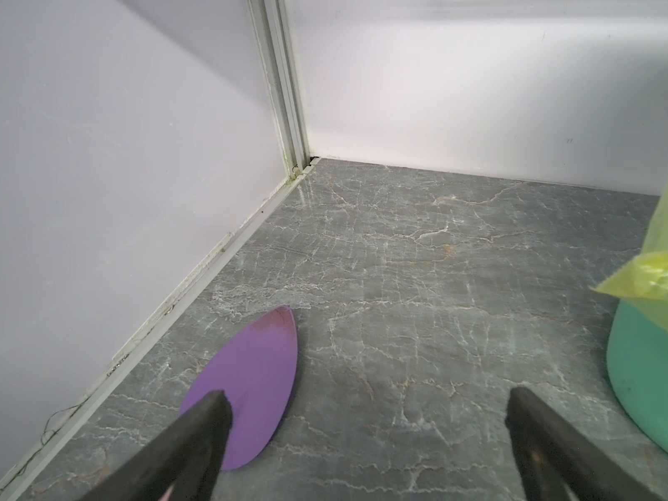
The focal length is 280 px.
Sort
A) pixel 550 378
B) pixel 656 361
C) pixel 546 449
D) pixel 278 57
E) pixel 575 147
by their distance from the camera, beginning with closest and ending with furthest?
pixel 546 449
pixel 656 361
pixel 550 378
pixel 575 147
pixel 278 57

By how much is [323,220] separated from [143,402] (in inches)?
8.79

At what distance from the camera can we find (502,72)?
0.32 meters

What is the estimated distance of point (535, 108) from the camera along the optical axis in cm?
32.7

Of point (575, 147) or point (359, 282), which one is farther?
point (575, 147)

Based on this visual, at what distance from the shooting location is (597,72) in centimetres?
28.6

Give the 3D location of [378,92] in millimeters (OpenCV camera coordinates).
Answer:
(65, -213, 398)

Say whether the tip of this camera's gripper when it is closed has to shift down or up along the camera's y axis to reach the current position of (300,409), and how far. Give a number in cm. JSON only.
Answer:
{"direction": "down", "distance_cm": 5.1}

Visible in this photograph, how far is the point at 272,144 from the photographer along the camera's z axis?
0.45m

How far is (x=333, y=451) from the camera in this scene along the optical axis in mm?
175

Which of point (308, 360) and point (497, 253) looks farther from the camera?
point (497, 253)

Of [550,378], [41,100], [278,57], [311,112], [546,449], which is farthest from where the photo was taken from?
[311,112]

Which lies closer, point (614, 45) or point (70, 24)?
point (70, 24)

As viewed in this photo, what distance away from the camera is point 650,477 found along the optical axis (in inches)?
5.49

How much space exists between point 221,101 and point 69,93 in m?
0.15

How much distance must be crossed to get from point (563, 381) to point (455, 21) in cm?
36.5

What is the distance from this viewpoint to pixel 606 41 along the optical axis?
0.27m

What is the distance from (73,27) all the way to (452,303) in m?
0.36

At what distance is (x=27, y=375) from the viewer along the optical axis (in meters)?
0.23

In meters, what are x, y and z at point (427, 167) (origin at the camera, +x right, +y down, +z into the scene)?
(0.149, -0.122, 0.430)

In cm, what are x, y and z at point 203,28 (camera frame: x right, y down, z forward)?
(-14.1, -22.8, 32.2)

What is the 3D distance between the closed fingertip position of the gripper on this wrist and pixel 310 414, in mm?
114

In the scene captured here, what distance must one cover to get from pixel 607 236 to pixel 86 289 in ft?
1.62

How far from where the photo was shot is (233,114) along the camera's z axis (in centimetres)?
37.7

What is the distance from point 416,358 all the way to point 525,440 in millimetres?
138

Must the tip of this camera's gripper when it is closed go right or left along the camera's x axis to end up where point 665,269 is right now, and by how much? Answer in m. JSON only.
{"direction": "right", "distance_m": 0.122}

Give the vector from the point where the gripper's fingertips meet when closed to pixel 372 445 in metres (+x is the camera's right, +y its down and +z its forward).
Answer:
(0.016, 0.063, 0.080)
